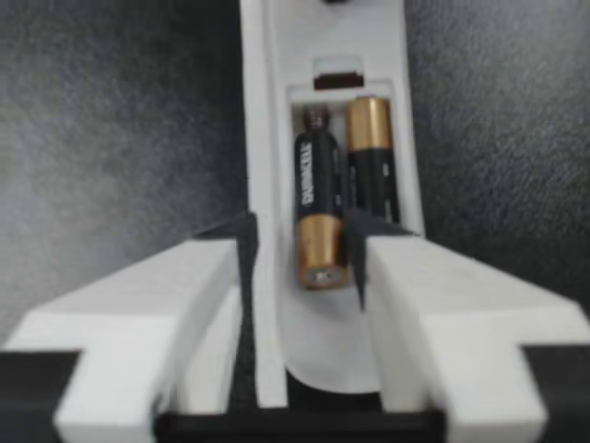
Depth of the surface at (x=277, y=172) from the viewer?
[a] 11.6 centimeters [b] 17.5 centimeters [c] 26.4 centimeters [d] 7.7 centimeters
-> b
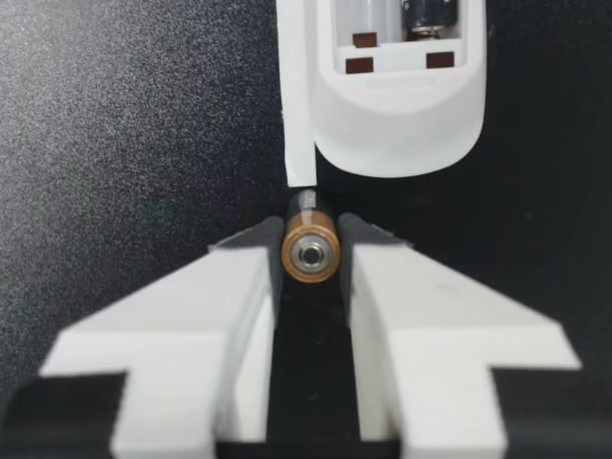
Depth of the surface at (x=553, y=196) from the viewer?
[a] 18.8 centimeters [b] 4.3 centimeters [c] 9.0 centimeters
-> a
